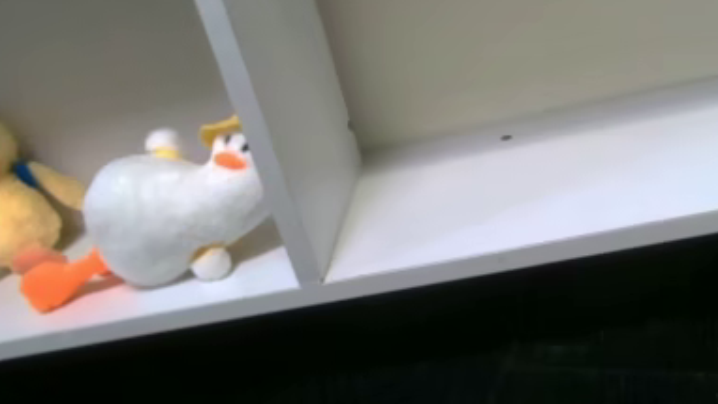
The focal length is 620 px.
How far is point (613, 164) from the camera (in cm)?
37.2
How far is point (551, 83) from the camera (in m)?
0.480
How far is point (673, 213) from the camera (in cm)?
30.2
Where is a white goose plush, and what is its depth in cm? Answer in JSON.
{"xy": [170, 211], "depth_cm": 33.3}
